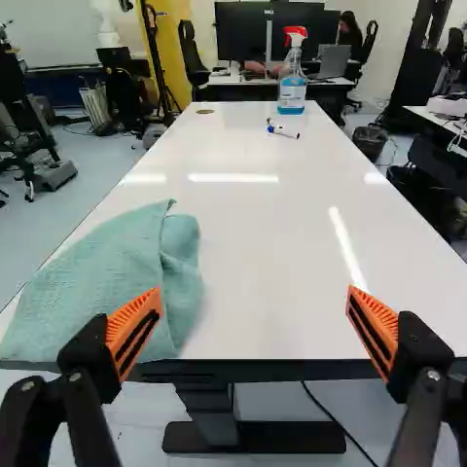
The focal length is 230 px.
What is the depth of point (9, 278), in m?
1.283
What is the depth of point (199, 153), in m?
0.637
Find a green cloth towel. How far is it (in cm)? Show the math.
Location: (143, 250)
Endpoints: (31, 280), (200, 280)
Apparent size = 200 - 31 = 169 px
Real size ≈ 18.1 cm
Depth = focal length * real size / apparent size = 230 * 18.1 / 169 = 24.6 cm
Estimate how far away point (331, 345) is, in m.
0.236
